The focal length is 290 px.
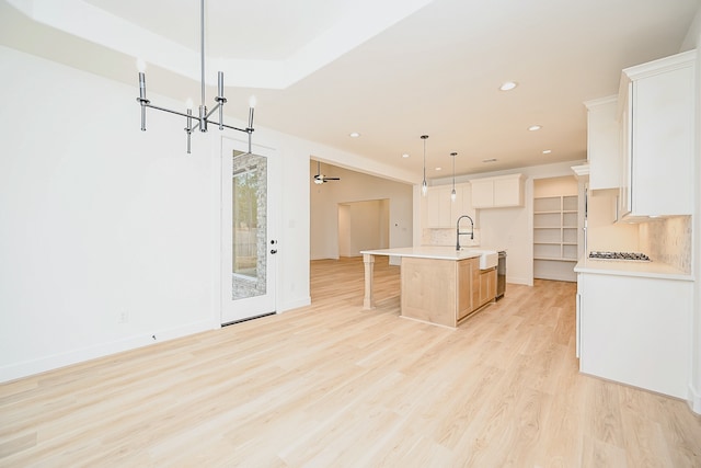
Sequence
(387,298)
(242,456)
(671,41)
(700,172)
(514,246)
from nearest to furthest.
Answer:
(242,456)
(700,172)
(671,41)
(387,298)
(514,246)

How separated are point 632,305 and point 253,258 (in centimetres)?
388

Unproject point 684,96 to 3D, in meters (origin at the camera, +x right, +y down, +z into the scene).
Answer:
(2.22, -0.91, 1.97)

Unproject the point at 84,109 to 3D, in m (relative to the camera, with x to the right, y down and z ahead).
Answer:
(-2.39, -1.13, 2.66)

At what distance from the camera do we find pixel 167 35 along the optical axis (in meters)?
2.58

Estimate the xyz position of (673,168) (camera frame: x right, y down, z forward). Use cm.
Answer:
(221, -45, 202)

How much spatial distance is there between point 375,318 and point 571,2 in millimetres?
3488

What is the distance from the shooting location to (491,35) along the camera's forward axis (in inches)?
84.4

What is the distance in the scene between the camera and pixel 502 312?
4.20m

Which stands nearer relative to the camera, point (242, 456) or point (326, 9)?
point (242, 456)

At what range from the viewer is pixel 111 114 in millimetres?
2793

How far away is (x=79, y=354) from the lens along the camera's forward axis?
8.59 feet

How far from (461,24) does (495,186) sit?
498cm

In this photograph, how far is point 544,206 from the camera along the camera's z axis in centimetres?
693

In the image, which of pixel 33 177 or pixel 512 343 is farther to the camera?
pixel 512 343

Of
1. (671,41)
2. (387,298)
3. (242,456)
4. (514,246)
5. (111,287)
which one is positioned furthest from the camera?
(514,246)

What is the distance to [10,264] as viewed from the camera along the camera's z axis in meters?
2.33

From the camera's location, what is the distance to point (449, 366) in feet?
8.38

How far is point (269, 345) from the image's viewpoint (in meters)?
3.00

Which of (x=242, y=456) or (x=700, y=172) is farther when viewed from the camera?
(x=700, y=172)

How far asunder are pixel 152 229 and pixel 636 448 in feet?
13.4

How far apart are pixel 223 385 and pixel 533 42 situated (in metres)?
3.49

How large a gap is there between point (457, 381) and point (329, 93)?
292cm
